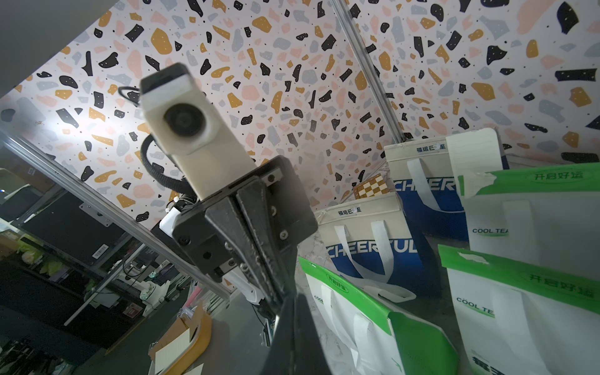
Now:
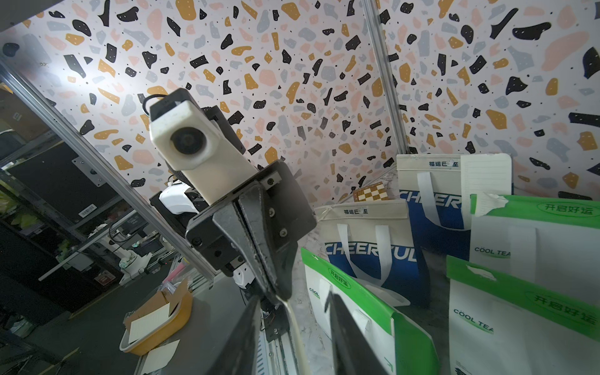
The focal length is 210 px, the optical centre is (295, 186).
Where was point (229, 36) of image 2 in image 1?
[206, 61]
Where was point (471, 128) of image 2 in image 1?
[460, 104]
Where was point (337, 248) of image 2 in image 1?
[339, 250]
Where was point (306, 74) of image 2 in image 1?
[287, 82]
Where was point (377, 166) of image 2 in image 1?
[374, 158]
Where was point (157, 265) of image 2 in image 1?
[176, 292]
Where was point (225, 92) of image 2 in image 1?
hidden
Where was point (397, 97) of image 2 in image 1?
[382, 86]
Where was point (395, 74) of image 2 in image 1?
[376, 64]
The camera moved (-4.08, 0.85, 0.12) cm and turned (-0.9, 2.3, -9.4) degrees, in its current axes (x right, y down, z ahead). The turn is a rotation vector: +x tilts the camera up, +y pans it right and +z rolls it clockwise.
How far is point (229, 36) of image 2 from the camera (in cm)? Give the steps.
In image 1: (206, 61)
Lens distortion: small, but non-square pixels can throw off triangulation
Depth ≈ 67.4 cm
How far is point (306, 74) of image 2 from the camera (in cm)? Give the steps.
In image 1: (287, 82)
Lens distortion: small, but non-square pixels can throw off triangulation
Depth ≈ 76.8 cm
